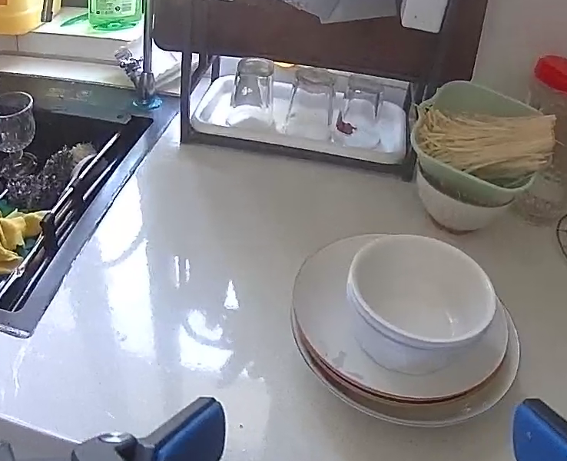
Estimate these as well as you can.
What distance is the dish rack at pixel (326, 23) from the camera at?
24.9 inches
distance the dish rack at pixel (326, 23) and the white bowl at pixel (422, 303)
13.4 inches
How far is the white bowl at pixel (422, 303) from me, looking through this camera?
19.4 inches
how far away is the surface at (146, 236) from the camera in this shot
23.2 inches
